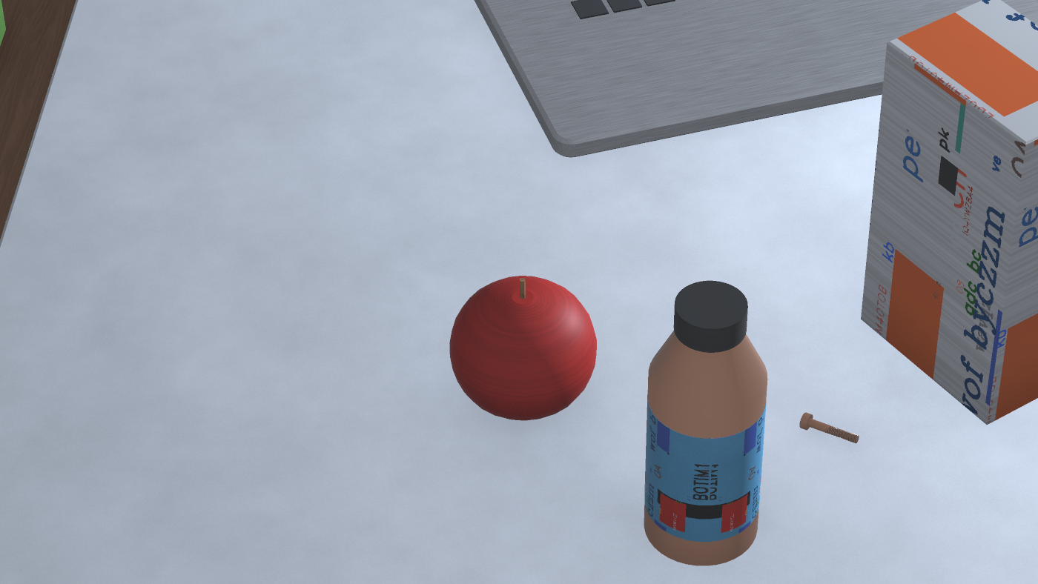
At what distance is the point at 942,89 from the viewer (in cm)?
120.3

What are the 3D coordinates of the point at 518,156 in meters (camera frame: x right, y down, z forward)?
(0.000, -0.069, 1.428)

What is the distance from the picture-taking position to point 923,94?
1.217 m

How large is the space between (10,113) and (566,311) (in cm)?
171.3

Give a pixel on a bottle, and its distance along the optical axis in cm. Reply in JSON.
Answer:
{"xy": [705, 430], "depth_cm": 115.8}

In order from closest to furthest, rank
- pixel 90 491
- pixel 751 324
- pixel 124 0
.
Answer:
1. pixel 90 491
2. pixel 751 324
3. pixel 124 0

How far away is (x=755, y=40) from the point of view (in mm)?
1482

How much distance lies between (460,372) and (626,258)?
0.144m

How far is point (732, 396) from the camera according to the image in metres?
1.152

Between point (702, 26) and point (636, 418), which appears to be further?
point (702, 26)

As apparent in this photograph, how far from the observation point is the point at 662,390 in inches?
45.66

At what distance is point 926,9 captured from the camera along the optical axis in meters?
1.502

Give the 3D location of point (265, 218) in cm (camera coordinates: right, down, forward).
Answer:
(-12.6, -3.7, 139.3)

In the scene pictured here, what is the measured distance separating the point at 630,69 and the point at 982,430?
303mm

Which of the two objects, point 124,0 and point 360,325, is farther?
point 124,0

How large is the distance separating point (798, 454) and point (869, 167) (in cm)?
21.4

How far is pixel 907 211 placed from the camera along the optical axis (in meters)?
1.262

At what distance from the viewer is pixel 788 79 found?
57.30 inches
